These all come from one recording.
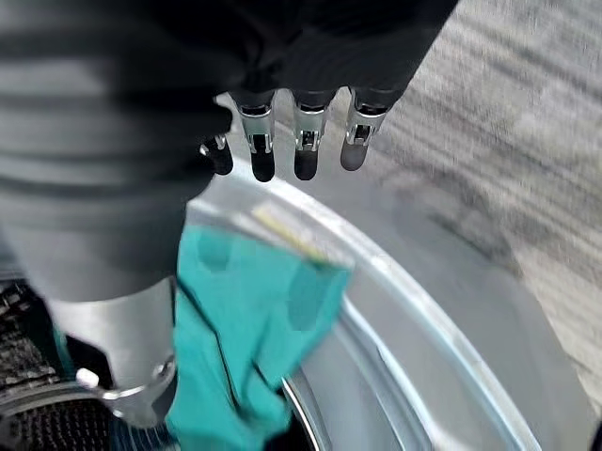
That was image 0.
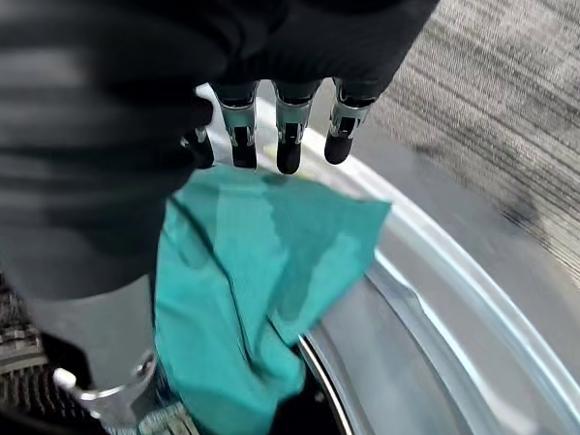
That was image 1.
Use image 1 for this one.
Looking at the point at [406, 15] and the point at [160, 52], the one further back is the point at [406, 15].
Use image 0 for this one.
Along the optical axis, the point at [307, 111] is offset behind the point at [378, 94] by 3.7 centimetres.
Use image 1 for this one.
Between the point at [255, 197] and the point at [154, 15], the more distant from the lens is the point at [255, 197].
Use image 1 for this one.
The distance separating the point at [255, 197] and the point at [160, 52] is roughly 13.4 centimetres.
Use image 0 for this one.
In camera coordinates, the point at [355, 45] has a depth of 7.1 centimetres.
